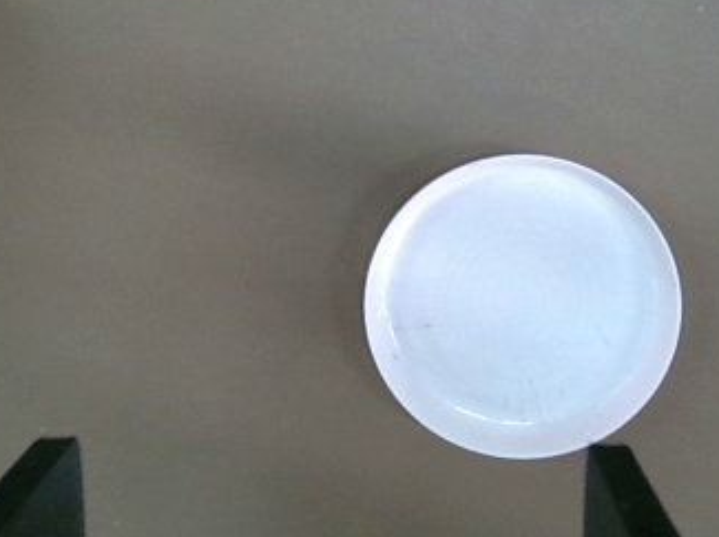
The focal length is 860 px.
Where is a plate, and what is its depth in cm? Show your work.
Position in the image: (523, 306)
Edges: (366, 307), (680, 307)
Apparent span = 680 - 366 = 314 px
True span ~ 18.2 cm
Depth = focal length * true span / apparent span = 860 * 18.2 / 314 = 49.8 cm
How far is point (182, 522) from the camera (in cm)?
55.4
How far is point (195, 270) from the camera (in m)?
0.532
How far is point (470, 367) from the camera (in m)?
0.519
